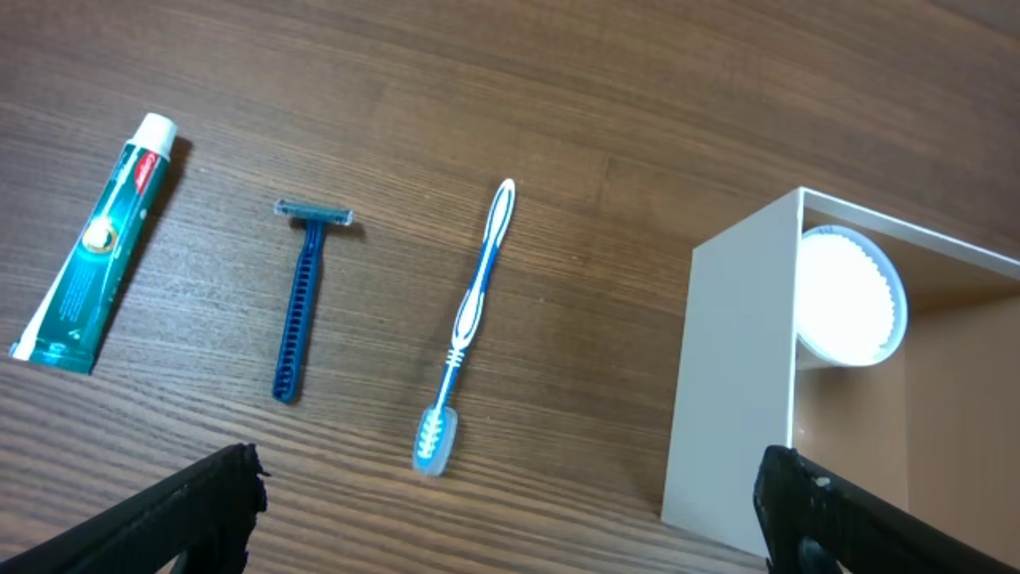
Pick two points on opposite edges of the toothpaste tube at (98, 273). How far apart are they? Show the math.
Actual size: about 13.3 cm
Opposite edges: (48, 364), (173, 141)
Size in pixels = sqrt((173 - 48)^2 + (364 - 141)^2) = 256 px
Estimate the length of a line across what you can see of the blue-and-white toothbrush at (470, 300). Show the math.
Actual size: about 18.0 cm
Opposite edges: (426, 474), (499, 187)
Size in pixels = sqrt((499 - 426)^2 + (474 - 187)^2) = 296 px
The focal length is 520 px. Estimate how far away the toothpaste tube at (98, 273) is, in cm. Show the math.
Distance = focal length * actual size / size in pixels = 520 * 13.3 / 256 = 27.0 cm
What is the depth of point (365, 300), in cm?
30.7
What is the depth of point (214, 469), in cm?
8.2
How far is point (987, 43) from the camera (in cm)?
50.3
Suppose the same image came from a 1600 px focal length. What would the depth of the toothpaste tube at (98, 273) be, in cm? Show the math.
Distance = focal length * actual size / size in pixels = 1600 * 13.3 / 256 = 83.1 cm
